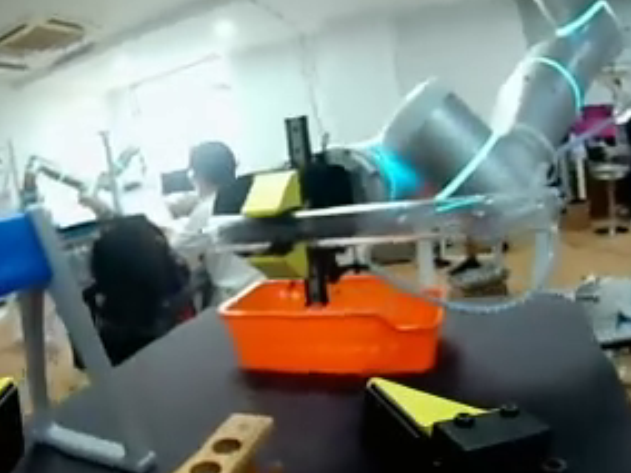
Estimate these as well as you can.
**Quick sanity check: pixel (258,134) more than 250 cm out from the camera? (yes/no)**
Yes.

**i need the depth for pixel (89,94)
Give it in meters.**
Close to 5.482 m.

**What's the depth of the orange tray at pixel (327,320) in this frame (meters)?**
Roughly 0.568 m from the viewpoint.

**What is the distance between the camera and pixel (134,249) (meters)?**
It's about 1.455 m away.

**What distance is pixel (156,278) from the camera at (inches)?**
The camera is 59.0 in from pixel (156,278).

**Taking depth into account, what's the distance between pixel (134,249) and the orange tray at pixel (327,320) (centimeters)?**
Roughly 107.3 cm in a straight line.

